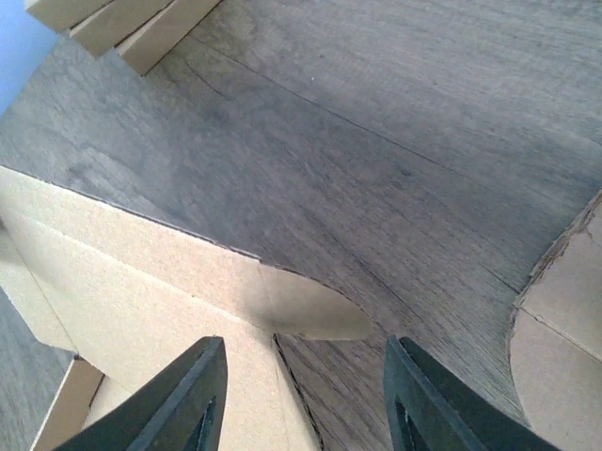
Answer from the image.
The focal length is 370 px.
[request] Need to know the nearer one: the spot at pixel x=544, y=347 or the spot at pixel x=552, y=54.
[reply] The spot at pixel x=544, y=347
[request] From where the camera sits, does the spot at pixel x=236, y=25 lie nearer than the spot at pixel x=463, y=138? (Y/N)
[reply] N
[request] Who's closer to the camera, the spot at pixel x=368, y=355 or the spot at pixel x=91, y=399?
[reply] The spot at pixel x=368, y=355
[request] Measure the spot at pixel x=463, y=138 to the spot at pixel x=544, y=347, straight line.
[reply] 12.4 cm
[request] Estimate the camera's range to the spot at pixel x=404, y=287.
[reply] 21.5 cm
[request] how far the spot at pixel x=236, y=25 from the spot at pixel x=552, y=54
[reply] 26.0 cm
